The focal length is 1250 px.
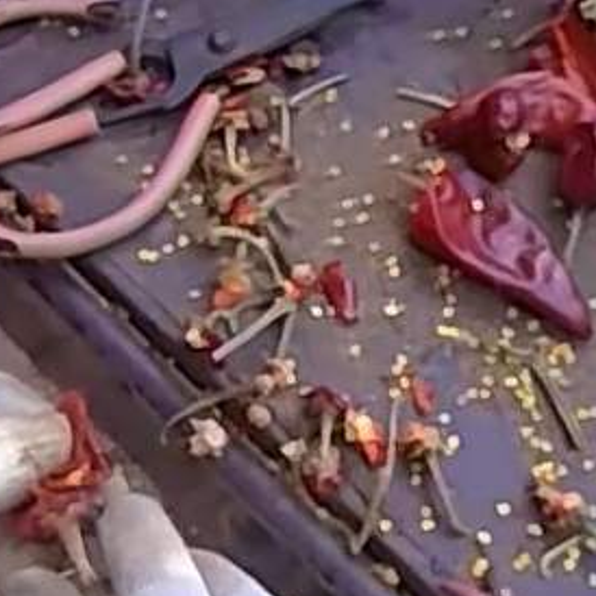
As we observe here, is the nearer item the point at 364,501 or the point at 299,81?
the point at 364,501

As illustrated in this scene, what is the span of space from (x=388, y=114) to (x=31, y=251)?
14.4 centimetres

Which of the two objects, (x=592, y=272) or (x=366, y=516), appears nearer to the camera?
(x=366, y=516)

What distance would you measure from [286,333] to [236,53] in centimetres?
11.4

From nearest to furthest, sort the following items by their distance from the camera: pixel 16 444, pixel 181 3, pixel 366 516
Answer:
pixel 16 444, pixel 366 516, pixel 181 3

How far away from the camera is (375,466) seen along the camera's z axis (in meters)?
0.407

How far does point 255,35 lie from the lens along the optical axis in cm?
47.2

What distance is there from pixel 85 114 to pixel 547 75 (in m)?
0.171

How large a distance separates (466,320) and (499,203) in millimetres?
45

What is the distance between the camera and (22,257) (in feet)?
1.431

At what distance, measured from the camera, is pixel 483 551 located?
403mm

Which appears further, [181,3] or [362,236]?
[181,3]

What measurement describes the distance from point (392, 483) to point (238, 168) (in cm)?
12.8

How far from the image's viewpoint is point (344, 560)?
15.99 inches

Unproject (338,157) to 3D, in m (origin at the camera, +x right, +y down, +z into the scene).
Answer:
(0.015, -0.052, 0.466)

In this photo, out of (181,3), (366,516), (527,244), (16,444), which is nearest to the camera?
(16,444)

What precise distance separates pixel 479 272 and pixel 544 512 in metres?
0.086

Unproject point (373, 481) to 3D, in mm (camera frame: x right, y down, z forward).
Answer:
(24, 59, 405)

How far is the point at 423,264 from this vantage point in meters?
0.450

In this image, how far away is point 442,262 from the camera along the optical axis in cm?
44.3

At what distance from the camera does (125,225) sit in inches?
17.33

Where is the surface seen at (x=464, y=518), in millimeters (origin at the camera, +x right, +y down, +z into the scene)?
(53, 70, 407)

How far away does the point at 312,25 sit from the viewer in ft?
1.555
